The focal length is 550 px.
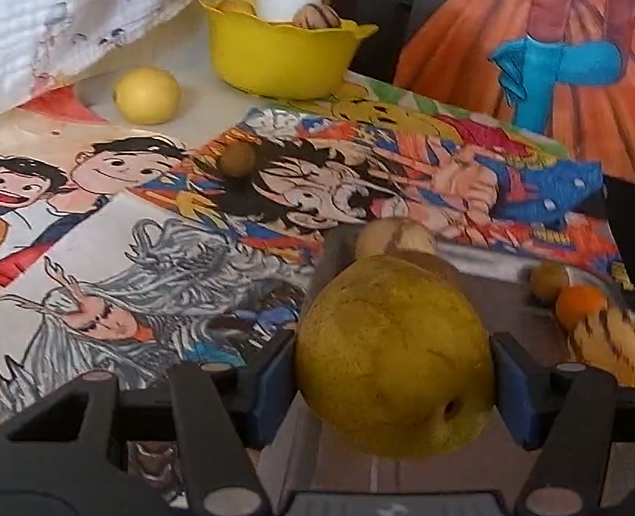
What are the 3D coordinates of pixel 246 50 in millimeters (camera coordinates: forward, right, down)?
(577, -83, -228)

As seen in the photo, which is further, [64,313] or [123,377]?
[64,313]

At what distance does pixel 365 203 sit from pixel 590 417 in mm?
359

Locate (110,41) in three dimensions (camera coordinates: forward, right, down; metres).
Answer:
(0.458, -0.199, -0.194)

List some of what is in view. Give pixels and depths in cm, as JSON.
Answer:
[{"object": "yellow-green pear", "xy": [392, 354], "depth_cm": 12.7}]

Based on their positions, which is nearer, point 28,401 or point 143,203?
point 28,401

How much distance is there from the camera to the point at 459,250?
0.36 metres

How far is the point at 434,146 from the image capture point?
1.736 feet

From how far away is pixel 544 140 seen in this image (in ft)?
2.37

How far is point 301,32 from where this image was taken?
0.55m

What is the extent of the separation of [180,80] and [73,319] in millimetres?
447

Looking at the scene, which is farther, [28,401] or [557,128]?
[557,128]

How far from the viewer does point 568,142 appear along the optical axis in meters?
0.95

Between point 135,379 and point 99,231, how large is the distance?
0.415 ft

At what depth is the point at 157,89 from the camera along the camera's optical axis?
46.7 cm

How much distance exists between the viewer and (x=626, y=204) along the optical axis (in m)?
0.98

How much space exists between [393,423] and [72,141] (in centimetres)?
39.6

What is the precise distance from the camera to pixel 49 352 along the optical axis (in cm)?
21.8
